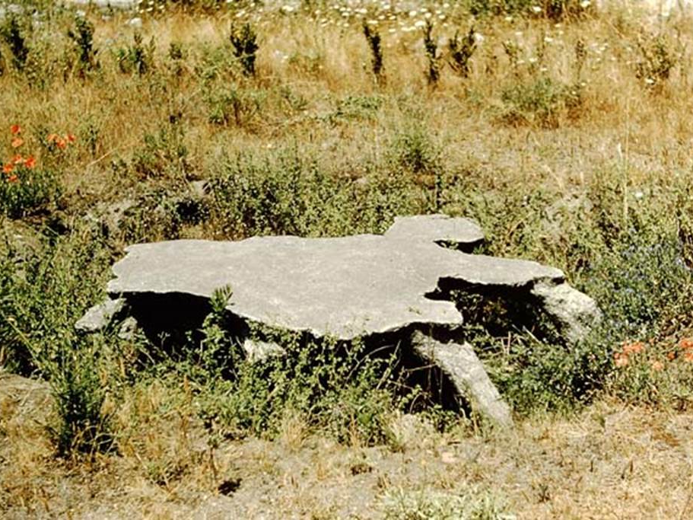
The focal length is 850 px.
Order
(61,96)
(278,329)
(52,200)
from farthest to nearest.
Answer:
1. (61,96)
2. (52,200)
3. (278,329)

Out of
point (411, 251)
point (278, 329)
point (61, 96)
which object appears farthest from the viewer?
point (61, 96)

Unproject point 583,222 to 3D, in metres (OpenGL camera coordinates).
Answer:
(1.72, 0.27, -6.17)

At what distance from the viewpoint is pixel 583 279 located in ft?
18.9

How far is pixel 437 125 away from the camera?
7.85 metres

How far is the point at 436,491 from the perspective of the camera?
386 centimetres

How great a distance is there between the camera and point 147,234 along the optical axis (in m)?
6.67

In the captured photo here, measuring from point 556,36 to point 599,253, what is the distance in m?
4.59

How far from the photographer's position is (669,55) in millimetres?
8568

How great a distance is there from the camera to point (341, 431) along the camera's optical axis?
4387mm

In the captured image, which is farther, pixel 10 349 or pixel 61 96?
pixel 61 96

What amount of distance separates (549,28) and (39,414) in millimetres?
7566

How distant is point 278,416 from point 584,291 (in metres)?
2.32

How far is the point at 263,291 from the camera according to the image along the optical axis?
4.87m

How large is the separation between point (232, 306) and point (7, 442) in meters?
1.35

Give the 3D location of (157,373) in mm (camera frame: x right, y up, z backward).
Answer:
(-1067, -641, -4777)

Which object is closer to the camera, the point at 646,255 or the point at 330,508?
the point at 330,508

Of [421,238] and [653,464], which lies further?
[421,238]

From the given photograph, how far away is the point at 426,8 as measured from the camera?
1090 cm

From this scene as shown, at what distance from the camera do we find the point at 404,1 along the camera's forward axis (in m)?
11.2

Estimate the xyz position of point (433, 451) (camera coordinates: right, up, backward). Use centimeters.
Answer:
(44, -96, -426)

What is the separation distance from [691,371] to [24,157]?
566cm

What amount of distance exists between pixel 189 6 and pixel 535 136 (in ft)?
20.7
